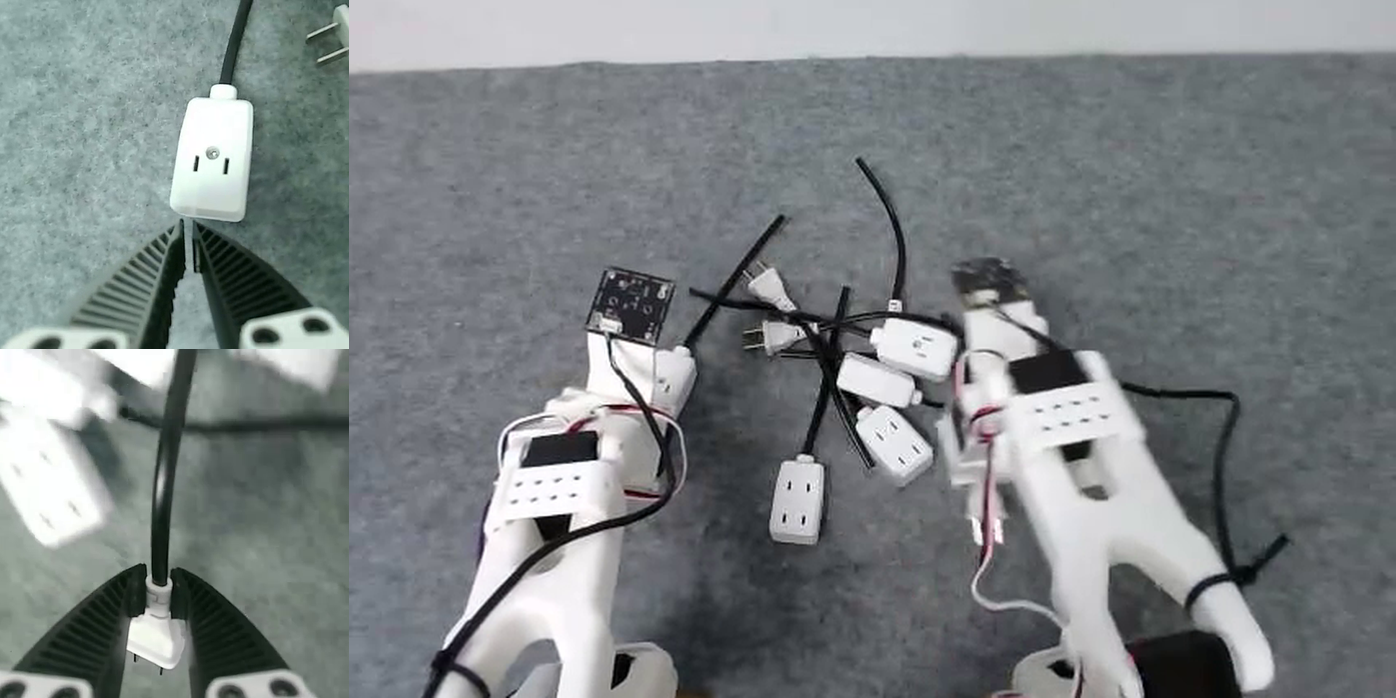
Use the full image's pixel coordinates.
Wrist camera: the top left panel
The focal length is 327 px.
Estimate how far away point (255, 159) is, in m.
0.149
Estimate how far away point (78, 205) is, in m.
0.158
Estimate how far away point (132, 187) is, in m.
0.156
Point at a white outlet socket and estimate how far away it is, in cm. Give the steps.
Location: (212, 169)
Endpoints: (206, 218), (220, 84)
Size in pixels = √((220 - 206)² + (218 - 84)²) = 135 px
Physical size ≈ 5.7 cm
Depth = focal length · physical size / size in pixels = 327 · 5.7 / 135 = 13.8 cm
